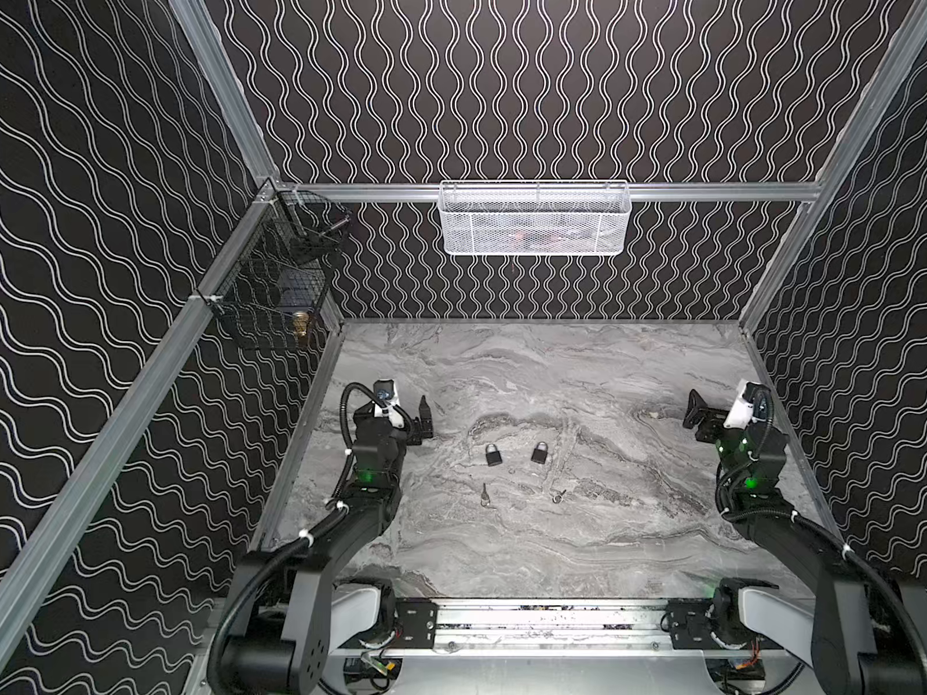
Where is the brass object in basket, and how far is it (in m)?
(300, 318), 0.820 m
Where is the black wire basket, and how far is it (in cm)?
(277, 284), 92.0 cm
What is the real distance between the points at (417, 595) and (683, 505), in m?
0.553
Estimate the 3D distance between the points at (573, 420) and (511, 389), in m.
0.176
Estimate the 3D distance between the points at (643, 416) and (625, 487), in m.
0.193
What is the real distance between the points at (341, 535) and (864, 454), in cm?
92.4
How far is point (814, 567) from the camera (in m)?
0.499
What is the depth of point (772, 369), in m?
1.153
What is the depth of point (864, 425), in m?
0.822
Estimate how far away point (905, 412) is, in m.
0.733
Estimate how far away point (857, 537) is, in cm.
86.0
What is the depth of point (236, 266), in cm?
77.1
